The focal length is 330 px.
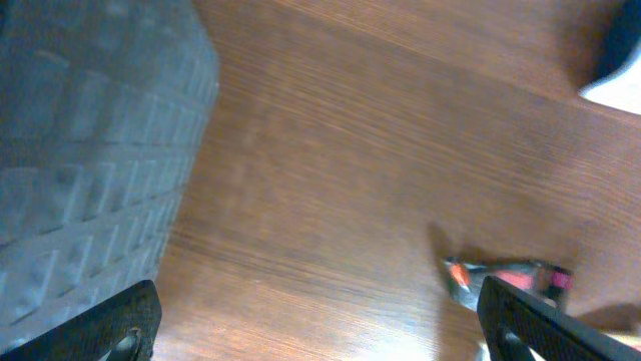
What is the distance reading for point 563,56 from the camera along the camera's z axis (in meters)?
0.33

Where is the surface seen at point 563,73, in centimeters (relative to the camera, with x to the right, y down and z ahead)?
(25.2, -11.2, 33.6)

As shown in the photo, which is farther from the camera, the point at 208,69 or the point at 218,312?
the point at 218,312

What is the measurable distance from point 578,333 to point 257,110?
0.31m

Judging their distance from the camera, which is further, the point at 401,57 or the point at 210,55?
the point at 401,57

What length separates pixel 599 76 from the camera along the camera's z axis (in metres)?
0.33

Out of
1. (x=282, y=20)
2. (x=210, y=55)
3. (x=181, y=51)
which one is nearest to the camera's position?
(x=181, y=51)

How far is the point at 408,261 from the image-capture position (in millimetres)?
345

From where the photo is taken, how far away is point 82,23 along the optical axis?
0.343 feet

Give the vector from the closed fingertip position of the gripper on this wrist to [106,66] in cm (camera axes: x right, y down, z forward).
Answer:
(-8.3, -7.8, 3.0)

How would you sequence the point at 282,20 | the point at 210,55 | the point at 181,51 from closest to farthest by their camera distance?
the point at 181,51, the point at 210,55, the point at 282,20

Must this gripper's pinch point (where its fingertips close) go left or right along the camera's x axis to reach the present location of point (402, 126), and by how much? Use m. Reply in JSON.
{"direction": "right", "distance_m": 0.084}

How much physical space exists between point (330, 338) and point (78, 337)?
321mm

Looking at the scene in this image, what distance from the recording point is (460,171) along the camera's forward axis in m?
0.34

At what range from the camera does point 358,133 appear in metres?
0.34

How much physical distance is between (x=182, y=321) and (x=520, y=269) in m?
0.37

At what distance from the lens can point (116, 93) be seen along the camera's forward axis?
139 millimetres

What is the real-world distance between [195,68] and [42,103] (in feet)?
0.52

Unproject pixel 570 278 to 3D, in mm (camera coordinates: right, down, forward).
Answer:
(264, 103, 342)

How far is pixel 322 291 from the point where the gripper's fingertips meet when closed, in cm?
26.4

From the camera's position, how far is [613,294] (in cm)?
35.1

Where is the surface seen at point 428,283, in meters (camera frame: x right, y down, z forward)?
(0.114, 0.109, 0.347)

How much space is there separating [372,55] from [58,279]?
305 millimetres

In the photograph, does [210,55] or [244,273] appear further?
[244,273]

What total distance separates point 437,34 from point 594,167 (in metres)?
0.22

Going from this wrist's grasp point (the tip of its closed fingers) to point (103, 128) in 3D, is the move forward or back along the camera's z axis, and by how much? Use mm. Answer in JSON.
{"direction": "forward", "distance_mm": 42}

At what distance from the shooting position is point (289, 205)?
0.34m
